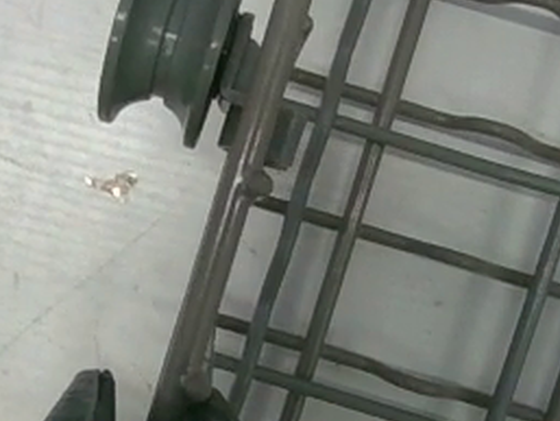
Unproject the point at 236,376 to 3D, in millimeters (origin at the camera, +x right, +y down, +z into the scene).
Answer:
(-11, 39, 224)

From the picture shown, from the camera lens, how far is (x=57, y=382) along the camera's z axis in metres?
0.224

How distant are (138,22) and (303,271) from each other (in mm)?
104

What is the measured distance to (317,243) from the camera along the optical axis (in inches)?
8.90

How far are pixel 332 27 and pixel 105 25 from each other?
2.09 inches

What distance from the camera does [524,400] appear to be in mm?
229

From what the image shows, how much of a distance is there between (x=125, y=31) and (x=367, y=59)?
104 millimetres

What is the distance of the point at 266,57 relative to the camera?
0.145m

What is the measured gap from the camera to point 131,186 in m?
0.225

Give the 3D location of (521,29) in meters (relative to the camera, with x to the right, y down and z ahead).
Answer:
(0.055, -0.041, 0.229)

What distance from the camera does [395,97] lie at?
226 millimetres

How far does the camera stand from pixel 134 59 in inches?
5.32

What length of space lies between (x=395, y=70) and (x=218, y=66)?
3.63 inches

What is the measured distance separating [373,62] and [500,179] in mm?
40

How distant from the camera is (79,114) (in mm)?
224

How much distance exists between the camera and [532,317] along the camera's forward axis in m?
0.227

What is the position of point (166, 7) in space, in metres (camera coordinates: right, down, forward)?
(-0.017, -0.029, 0.137)
